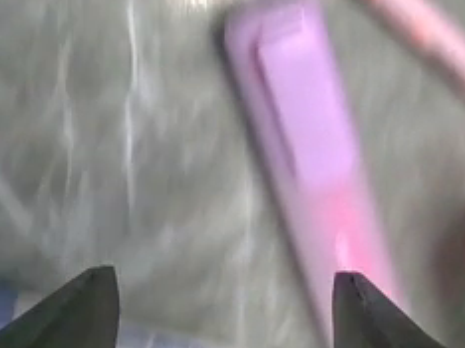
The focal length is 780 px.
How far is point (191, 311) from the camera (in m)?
0.215
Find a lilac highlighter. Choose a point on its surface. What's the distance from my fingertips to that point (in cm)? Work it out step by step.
Where the fingertips would meet: at (219, 288), depth ≈ 14.9 cm
Lilac highlighter: at (283, 64), depth ≈ 17.9 cm
Forward = object depth − fingertip depth = 17.9 − 14.9 = 3.0 cm
Right of the fingertips ≈ 1.4 cm
Down from the fingertips ≈ -4.7 cm
Distance = √(forward² + right² + down²) = √(3.0² + 1.4² + (-4.7)²) = 5.7 cm
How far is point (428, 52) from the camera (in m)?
0.205
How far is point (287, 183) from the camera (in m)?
0.197
